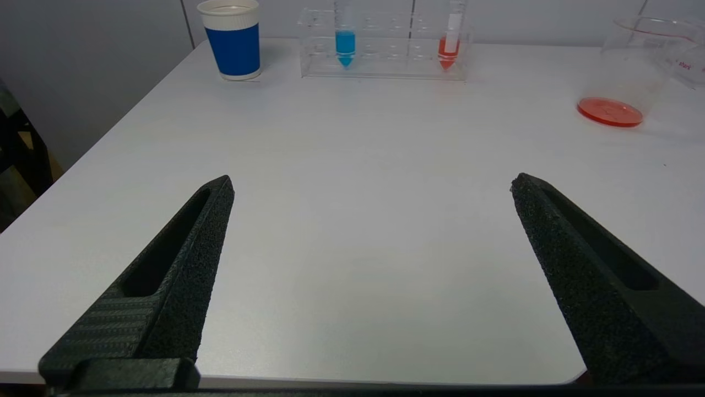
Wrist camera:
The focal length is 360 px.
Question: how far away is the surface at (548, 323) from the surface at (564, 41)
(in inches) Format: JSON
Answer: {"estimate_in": 24.2}

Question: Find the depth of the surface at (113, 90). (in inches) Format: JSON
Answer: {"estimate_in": 30.4}

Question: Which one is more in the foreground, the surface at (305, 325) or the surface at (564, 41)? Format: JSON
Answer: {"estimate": "surface at (305, 325)"}

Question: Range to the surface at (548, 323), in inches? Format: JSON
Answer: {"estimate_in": 9.1}

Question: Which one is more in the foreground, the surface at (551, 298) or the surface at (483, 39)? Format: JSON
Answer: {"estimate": "surface at (551, 298)"}

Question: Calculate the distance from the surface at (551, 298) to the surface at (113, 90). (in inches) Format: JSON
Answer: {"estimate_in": 35.2}

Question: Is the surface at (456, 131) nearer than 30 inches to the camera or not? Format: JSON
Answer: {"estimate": true}

